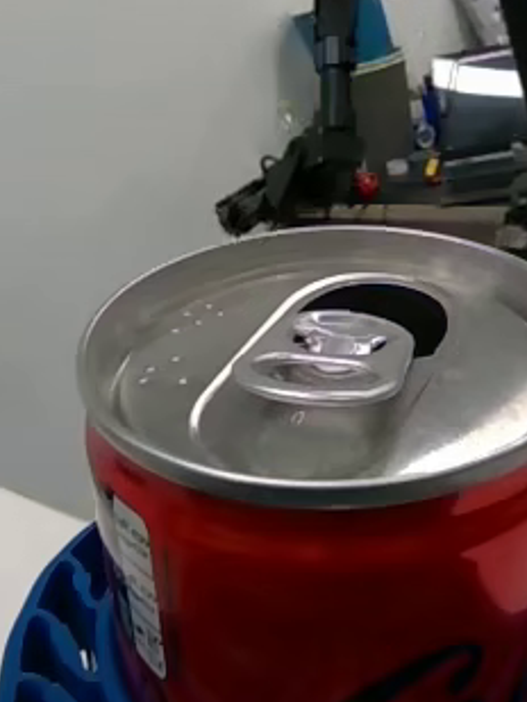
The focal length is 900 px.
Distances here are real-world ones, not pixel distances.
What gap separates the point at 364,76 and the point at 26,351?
876 mm

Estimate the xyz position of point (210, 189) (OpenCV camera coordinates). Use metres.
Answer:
(-0.108, -0.332, 1.823)

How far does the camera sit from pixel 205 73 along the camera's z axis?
5.810 feet

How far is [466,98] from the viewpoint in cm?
181.8

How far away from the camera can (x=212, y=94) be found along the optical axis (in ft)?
5.87

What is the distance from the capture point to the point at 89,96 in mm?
1581

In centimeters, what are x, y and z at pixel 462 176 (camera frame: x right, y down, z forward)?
(39.5, -34.7, 172.8)

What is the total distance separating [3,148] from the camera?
1.47 metres

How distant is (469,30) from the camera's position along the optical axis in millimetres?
2439

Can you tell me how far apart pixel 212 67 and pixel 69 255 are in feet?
1.65

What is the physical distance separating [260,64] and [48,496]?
964 millimetres

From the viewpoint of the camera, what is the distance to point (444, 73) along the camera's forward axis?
183.9 centimetres

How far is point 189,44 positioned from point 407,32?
76.3 cm

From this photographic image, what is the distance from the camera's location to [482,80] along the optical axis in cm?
181.1

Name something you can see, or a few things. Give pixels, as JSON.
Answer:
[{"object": "aluminum can", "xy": [344, 550]}]
